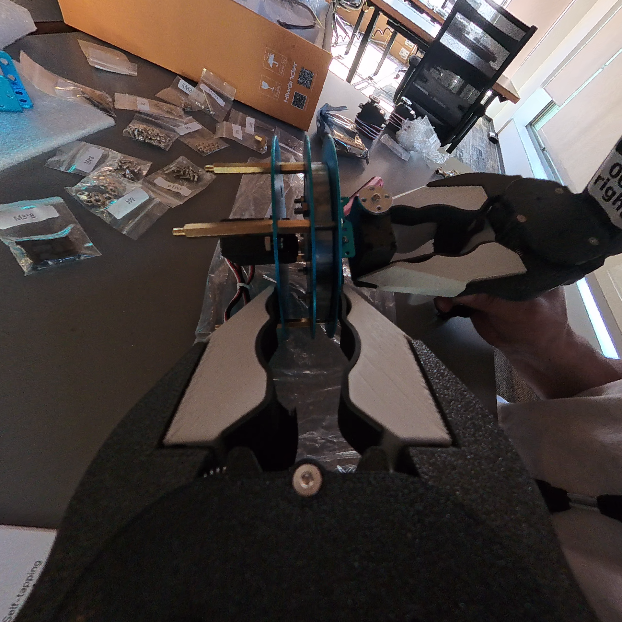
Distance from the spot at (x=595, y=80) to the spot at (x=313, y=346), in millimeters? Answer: 4620 millimeters.
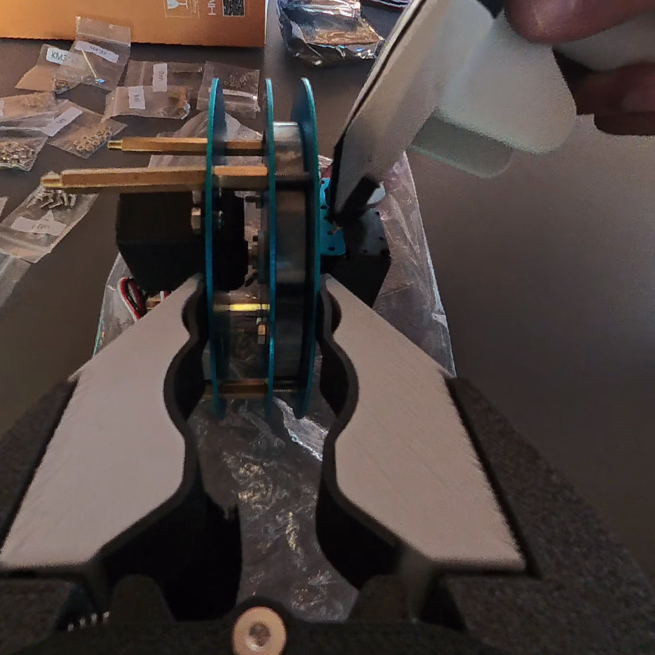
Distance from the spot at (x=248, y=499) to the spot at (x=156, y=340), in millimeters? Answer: 110 millimeters.
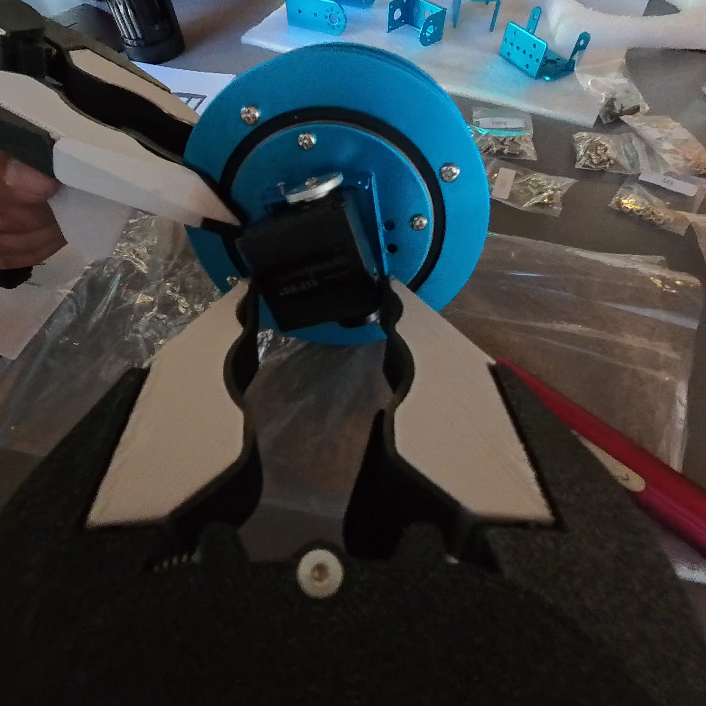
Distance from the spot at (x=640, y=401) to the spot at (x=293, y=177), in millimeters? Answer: 181 millimeters.
